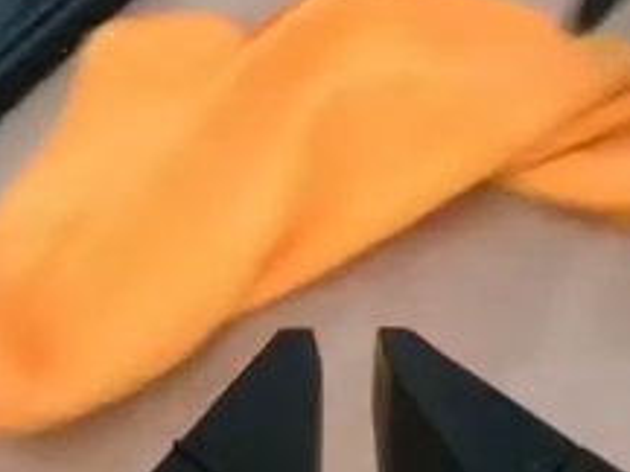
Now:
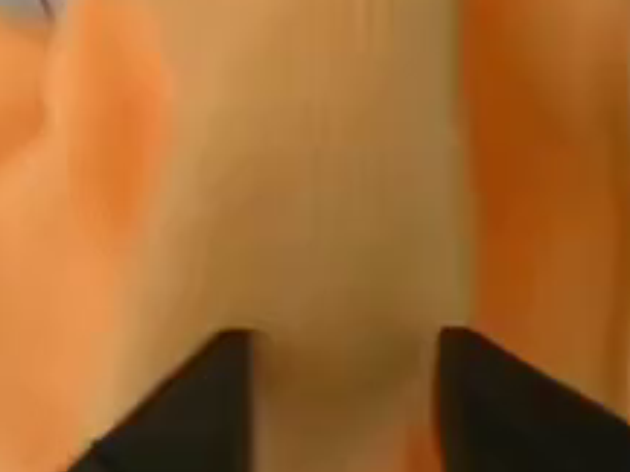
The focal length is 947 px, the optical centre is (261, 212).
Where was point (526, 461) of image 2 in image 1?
on the gripper
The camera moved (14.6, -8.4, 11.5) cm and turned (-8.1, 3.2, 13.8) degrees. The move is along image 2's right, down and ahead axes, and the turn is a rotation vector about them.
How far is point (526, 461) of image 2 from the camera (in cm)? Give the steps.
Same point in image 1: it moves with the camera, so can't triangulate
Depth ≈ 7.8 cm
